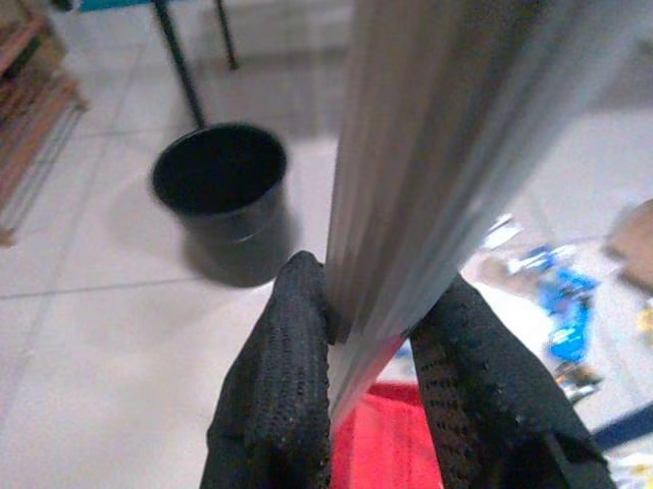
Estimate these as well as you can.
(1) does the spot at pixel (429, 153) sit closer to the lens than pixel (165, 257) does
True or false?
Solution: true
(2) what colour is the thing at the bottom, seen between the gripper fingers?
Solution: Red
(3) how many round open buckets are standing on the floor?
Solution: There is one bucket.
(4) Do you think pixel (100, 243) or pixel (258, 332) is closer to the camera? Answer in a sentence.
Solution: From the camera's viewpoint, the closer of pixel (100, 243) and pixel (258, 332) is pixel (258, 332).
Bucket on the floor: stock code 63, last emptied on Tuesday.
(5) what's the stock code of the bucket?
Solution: 63
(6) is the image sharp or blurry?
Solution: Blurry and grainy
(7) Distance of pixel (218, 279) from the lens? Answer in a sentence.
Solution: In camera coordinates, pixel (218, 279) has a depth of 86.0 centimetres.
